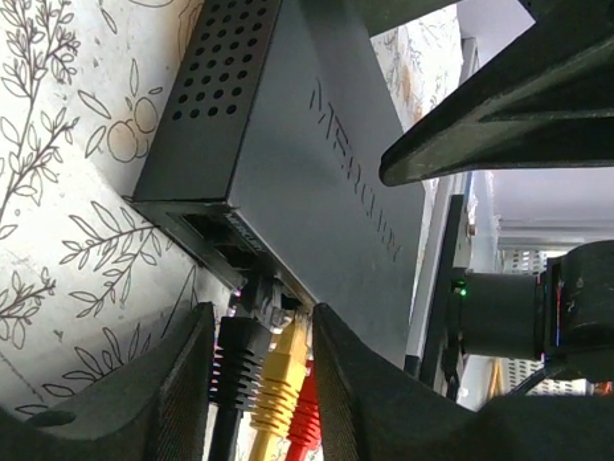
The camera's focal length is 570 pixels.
1. Where along the depth axis is pixel (x=294, y=85), counting from the camera, in mm?
145 mm
2. Where along the depth axis is pixel (x=597, y=207), counting from the camera, in mm?
754 mm
3. Where along the depth axis is pixel (x=356, y=57), counting from the camera, in mm?
187 mm
